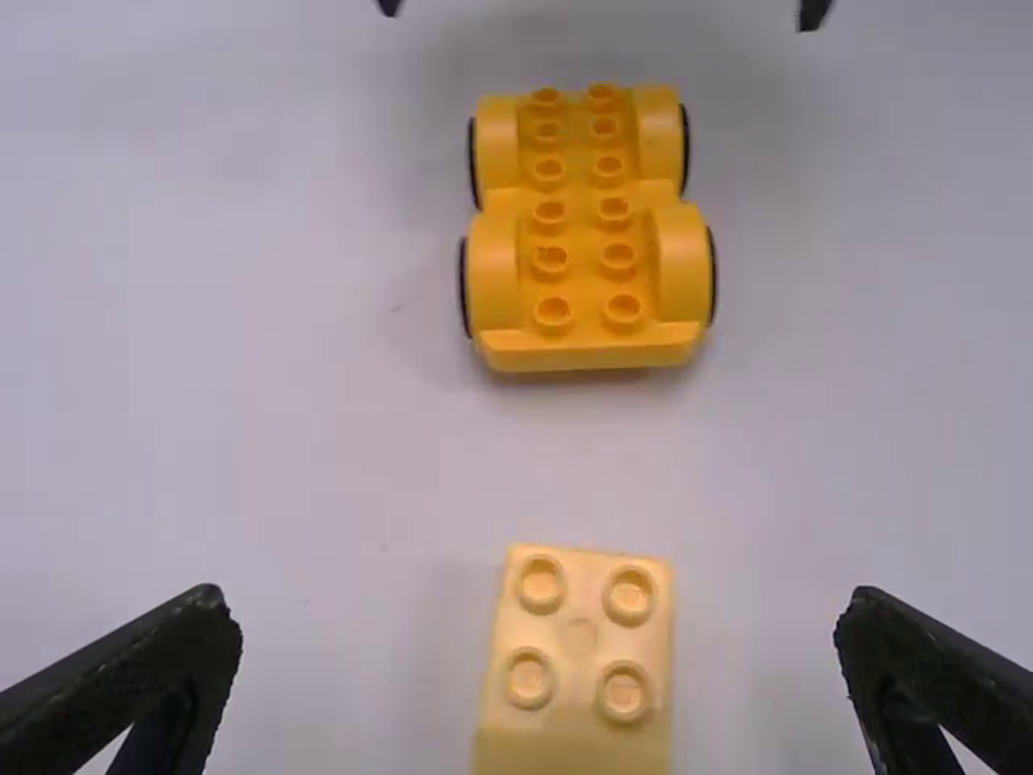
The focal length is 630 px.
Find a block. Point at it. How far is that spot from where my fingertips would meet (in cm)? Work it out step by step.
Where the fingertips would meet: at (533, 622), depth ≈ 9.5 cm
Block: at (575, 701), depth ≈ 10.5 cm
Forward = object depth − fingertip depth = 10.5 − 9.5 = 1.0 cm
Right of the fingertips ≈ 0.7 cm
Down from the fingertips ≈ 1.7 cm
Distance = √(forward² + right² + down²) = √(1.0² + 0.7² + 1.7²) = 2.1 cm
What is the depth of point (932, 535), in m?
0.136
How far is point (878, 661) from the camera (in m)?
0.084
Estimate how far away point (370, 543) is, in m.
0.143
